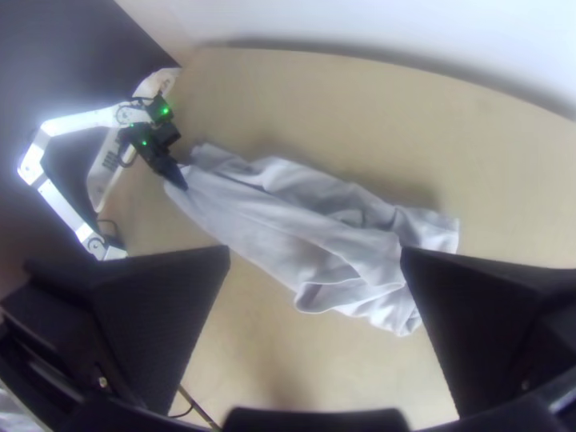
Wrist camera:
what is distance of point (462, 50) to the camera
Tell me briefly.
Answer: About 15.8 inches.
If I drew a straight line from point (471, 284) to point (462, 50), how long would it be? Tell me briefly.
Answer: About 22.7 inches, straight-line.
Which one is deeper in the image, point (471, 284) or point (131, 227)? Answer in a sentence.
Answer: Point (131, 227) is more distant.
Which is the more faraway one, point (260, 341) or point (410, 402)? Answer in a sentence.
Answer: It's point (260, 341).
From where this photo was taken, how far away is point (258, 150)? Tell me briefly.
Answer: About 20.6 inches from the camera.
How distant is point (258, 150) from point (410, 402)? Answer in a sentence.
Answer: My estimate is 19.8 inches.
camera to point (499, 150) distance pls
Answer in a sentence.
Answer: The camera is 12.2 inches from point (499, 150).
